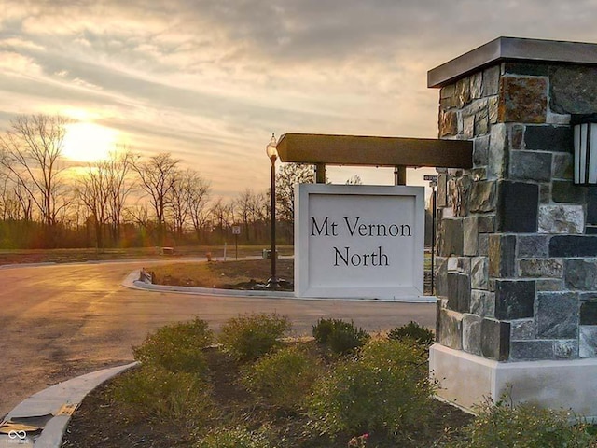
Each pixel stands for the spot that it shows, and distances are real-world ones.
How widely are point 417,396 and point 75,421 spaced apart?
9.39 feet

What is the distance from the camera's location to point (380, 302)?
1571cm

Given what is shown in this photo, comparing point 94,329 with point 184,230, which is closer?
point 94,329

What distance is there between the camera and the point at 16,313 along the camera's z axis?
12961mm

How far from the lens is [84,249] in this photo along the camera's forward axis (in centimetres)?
4453

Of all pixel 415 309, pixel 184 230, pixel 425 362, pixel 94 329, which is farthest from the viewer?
pixel 184 230

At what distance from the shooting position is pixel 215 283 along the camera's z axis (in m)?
21.0

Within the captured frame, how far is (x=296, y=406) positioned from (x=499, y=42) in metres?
3.27

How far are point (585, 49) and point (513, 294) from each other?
1970 millimetres

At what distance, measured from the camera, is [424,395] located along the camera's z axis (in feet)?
13.8

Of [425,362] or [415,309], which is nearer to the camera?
[425,362]

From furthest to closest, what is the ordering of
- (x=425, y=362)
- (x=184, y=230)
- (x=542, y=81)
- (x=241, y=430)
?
(x=184, y=230) → (x=425, y=362) → (x=542, y=81) → (x=241, y=430)

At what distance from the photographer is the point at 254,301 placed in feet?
51.6

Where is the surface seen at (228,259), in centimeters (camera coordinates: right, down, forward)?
(-418, 207, 3481)

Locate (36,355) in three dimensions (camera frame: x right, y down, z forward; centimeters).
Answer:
(-383, 192, 859)

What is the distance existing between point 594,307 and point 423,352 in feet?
6.53

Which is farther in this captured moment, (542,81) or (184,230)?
(184,230)

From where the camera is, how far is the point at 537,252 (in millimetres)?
4551

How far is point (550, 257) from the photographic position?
15.0 feet

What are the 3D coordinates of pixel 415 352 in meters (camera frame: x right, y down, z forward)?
(1.10, 1.21, 5.54)

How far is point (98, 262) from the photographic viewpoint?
3356 cm

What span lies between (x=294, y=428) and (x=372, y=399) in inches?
27.3

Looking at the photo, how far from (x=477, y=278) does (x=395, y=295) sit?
0.81 metres
